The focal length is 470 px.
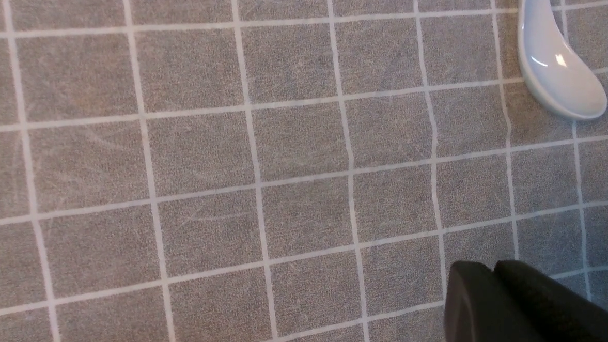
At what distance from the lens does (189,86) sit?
223 mm

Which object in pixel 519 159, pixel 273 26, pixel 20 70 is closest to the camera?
pixel 20 70

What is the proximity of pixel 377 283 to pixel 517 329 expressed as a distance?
16.3 cm

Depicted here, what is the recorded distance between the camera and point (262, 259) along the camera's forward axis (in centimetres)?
23.1

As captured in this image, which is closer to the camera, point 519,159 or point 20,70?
point 20,70

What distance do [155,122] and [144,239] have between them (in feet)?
0.18

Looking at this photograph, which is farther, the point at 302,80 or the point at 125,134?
the point at 302,80

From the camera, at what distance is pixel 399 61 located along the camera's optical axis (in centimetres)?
25.2

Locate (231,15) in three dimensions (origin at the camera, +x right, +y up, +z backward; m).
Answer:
(-0.035, 0.075, -0.228)

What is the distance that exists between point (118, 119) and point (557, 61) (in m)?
0.24

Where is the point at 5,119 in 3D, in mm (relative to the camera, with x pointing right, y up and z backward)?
(-128, 22, -202)

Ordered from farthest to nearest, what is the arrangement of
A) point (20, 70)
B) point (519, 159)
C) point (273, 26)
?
1. point (519, 159)
2. point (273, 26)
3. point (20, 70)

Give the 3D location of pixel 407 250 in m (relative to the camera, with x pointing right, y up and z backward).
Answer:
(0.056, -0.043, -0.252)

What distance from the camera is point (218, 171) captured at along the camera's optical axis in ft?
0.74

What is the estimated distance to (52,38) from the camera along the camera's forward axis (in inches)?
8.18

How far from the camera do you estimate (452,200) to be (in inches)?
10.23

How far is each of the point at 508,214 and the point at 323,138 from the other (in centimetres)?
12.0

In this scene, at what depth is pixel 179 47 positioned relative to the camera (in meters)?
0.22

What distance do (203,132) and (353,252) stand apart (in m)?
0.10

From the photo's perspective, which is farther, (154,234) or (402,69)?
(402,69)

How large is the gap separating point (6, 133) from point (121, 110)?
4.7 cm

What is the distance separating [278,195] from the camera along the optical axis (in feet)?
0.77

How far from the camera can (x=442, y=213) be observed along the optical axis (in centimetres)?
25.8
